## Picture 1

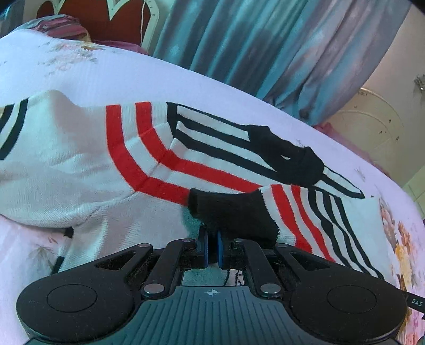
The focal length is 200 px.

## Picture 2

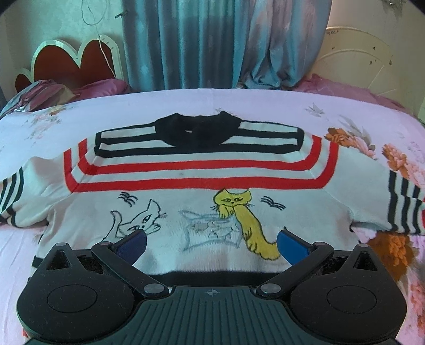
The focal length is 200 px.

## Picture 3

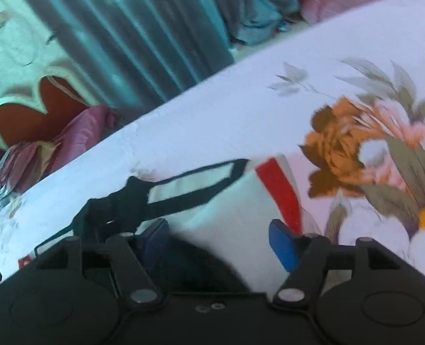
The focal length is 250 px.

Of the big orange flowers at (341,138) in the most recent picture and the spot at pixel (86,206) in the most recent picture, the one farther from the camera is the spot at pixel (86,206) in the most recent picture.
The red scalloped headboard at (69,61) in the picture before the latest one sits 1.105 metres from the camera.
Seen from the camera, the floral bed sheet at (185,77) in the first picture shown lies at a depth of 0.345 metres.
